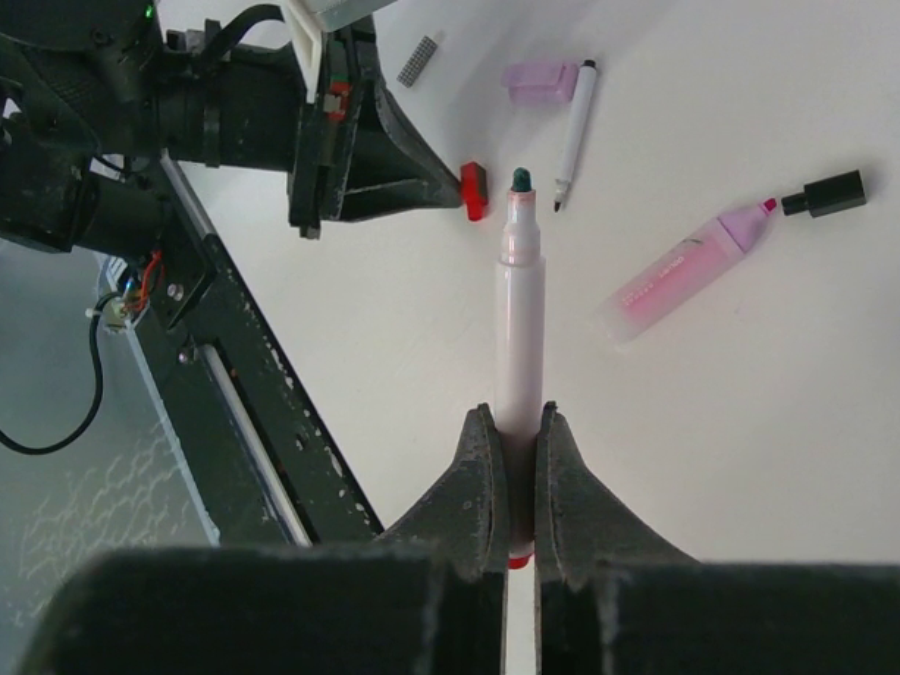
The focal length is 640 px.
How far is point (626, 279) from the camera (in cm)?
32.7
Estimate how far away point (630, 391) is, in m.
0.316
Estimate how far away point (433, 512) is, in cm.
8.7
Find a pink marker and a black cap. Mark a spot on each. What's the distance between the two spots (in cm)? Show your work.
Pink marker: pixel (705, 256), depth ≈ 29.7 cm
Black cap: pixel (834, 194), depth ≈ 27.4 cm
Difference across the image ≈ 5.6 cm
Depth difference = 29.7 − 27.4 = 2.3 cm
Distance = √(difference across the image² + depth difference²) = √(5.6² + 2.3²) = 6.1 cm
